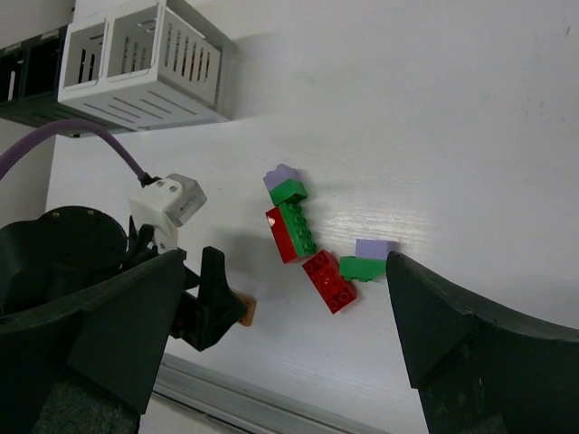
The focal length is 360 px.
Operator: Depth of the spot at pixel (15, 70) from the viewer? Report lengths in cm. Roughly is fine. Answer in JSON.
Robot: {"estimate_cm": 56}
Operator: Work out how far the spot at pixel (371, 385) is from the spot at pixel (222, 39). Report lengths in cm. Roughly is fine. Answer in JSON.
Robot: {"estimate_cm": 46}
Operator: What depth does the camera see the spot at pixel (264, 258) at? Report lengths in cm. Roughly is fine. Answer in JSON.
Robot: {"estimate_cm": 44}
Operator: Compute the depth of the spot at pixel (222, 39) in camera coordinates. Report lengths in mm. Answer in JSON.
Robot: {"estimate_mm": 471}
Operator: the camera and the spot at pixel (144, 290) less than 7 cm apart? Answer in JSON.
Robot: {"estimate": false}
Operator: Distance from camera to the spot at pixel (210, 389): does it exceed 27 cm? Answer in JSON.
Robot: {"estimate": true}
